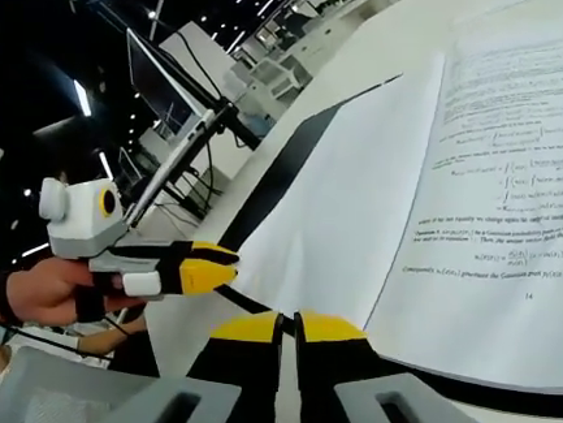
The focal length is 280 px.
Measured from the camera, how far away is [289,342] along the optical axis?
0.167m

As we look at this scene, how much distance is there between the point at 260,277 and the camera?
236 millimetres

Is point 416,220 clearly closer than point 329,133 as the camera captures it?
Yes

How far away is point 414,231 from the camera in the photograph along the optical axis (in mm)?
140

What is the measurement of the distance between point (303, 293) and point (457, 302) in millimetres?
105

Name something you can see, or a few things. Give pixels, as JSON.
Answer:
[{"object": "printed page", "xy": [522, 175]}]

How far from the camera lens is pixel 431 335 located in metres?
0.096

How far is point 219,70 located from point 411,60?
4548mm

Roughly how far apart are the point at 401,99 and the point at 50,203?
0.353 m

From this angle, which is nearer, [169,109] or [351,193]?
[351,193]

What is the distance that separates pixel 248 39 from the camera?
15.625 ft

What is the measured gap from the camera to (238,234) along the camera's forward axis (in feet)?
1.152

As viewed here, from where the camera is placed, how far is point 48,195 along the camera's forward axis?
17.7 centimetres

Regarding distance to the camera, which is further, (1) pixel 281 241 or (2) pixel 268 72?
(2) pixel 268 72

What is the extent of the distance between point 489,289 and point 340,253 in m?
0.104

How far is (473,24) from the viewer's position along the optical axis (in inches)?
9.22

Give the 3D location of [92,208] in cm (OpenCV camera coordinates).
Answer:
(-16.3, 0.0, 19.8)

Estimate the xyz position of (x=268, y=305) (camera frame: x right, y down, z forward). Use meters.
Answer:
(-0.010, 0.072, 0.202)
